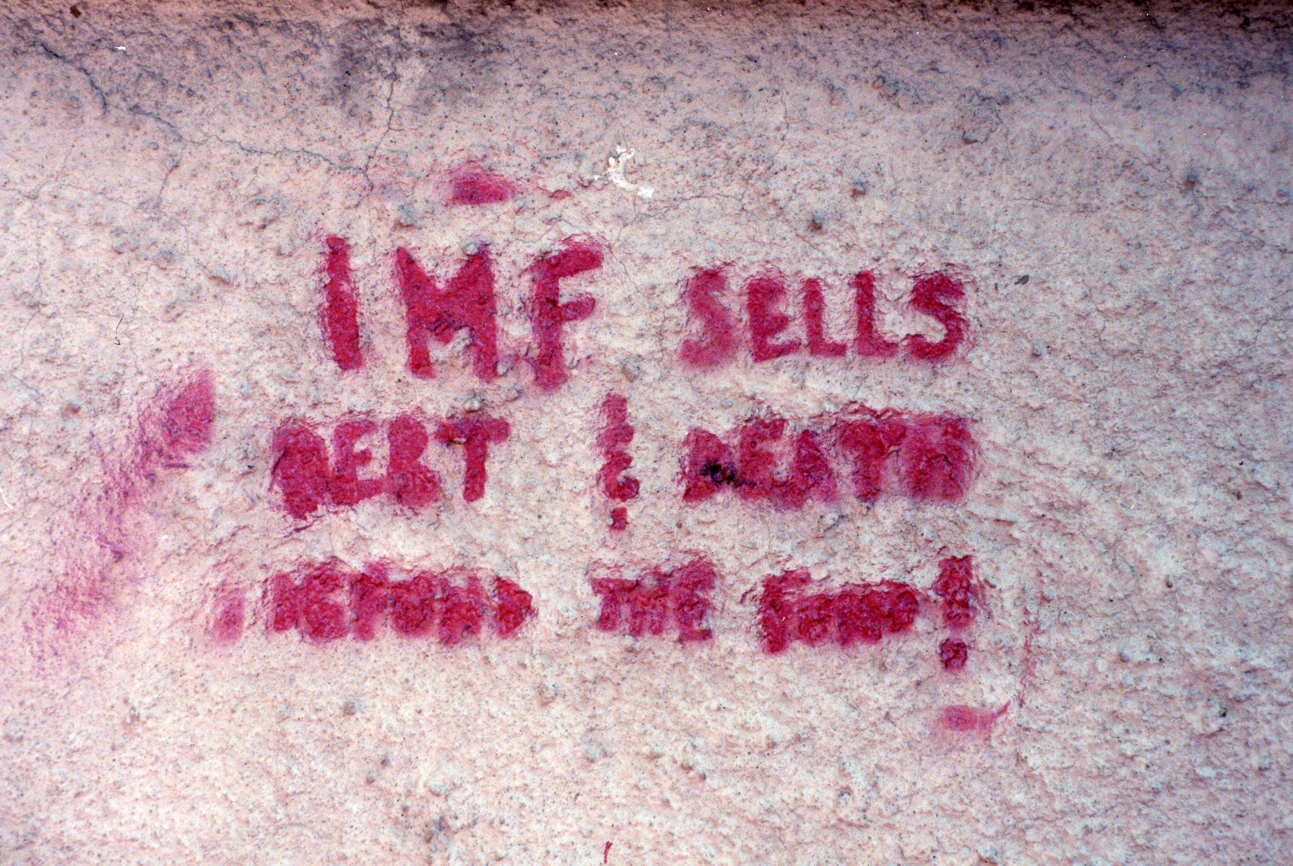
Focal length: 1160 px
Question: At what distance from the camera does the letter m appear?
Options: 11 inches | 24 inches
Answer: 24 inches

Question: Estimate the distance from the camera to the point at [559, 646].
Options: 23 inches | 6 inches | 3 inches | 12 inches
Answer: 23 inches

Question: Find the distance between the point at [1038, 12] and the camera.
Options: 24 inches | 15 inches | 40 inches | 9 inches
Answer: 24 inches

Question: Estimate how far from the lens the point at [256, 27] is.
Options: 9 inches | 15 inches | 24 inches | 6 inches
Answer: 24 inches

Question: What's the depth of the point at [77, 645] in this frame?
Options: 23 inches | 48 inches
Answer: 23 inches

